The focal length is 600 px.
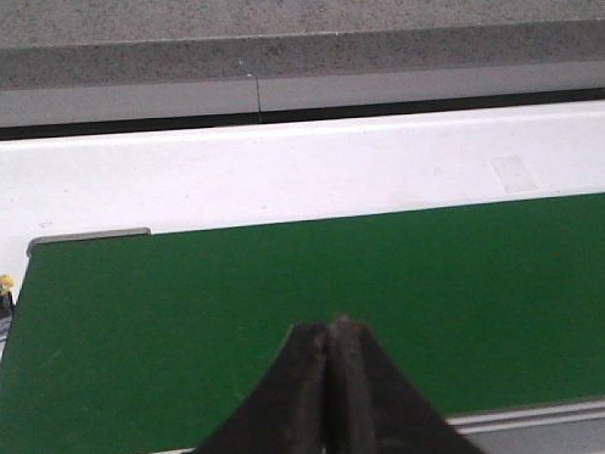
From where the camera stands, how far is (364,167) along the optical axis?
1.794ft

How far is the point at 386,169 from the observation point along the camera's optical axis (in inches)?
21.42

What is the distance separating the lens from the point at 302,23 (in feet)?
1.75

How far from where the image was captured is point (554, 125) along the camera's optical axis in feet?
1.89

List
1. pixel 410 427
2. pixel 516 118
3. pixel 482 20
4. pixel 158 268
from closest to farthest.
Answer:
pixel 410 427 → pixel 158 268 → pixel 482 20 → pixel 516 118

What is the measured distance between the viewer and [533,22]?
1.722 ft

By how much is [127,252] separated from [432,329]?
0.20 meters

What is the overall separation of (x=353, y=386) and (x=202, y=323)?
0.28 meters

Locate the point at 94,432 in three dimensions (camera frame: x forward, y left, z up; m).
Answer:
(0.313, 0.106, -0.105)

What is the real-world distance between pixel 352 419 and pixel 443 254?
31.1cm

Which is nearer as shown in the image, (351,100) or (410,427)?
(410,427)

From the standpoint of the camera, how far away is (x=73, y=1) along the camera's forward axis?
571 mm

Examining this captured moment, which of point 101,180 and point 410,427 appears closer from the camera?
point 410,427

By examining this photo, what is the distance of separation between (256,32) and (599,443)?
16.22 inches

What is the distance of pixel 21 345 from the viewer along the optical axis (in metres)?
0.35

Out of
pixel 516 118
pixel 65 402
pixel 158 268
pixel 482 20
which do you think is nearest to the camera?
pixel 65 402

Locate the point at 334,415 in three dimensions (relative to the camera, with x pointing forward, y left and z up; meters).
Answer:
(0.104, -0.006, -0.033)

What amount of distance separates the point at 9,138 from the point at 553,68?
0.53m

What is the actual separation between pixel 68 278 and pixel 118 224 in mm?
131

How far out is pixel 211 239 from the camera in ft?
1.31

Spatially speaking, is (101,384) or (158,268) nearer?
(101,384)

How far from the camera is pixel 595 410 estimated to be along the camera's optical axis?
0.32m

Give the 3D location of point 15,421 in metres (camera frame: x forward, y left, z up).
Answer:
(0.319, 0.148, -0.101)
